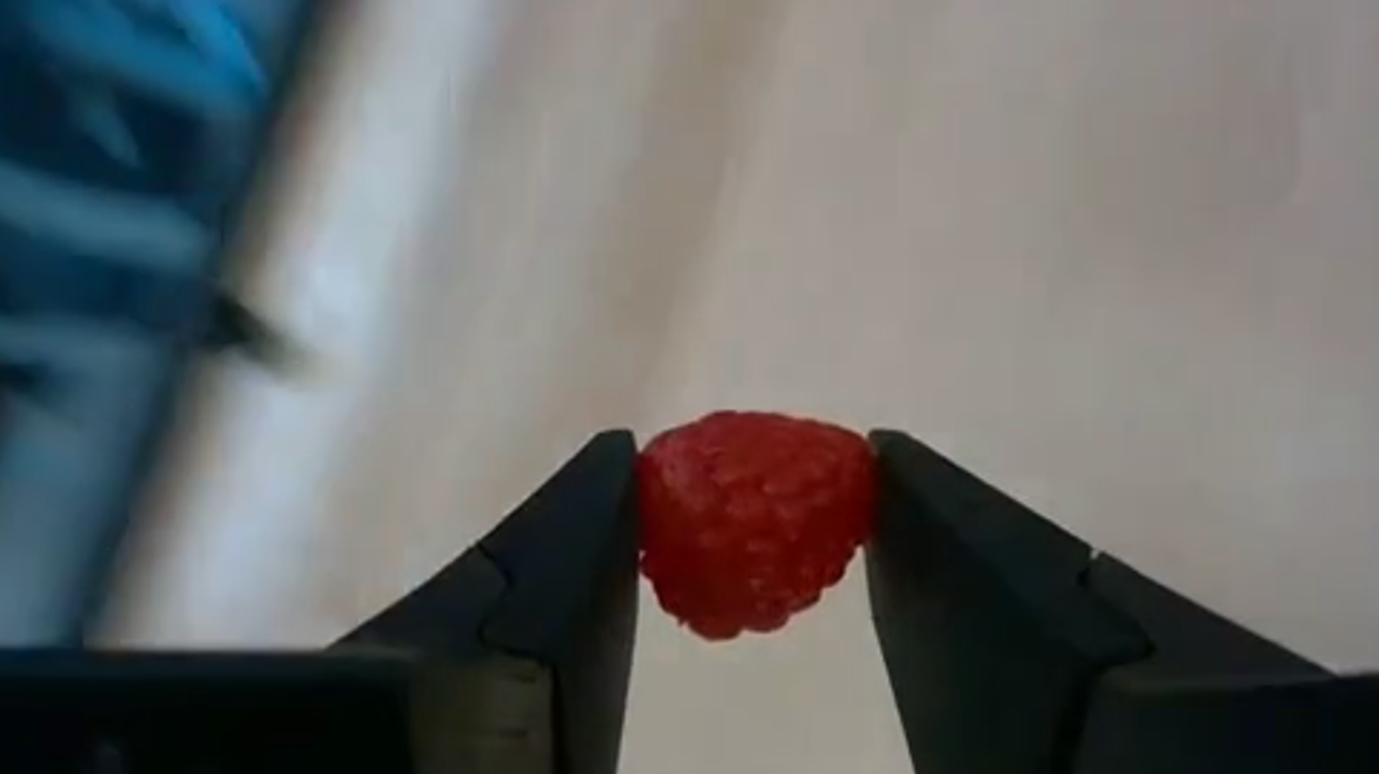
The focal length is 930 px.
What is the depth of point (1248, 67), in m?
0.212
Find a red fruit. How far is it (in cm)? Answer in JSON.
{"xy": [758, 480], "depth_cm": 8.9}
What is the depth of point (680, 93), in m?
0.296
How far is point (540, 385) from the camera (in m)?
0.292
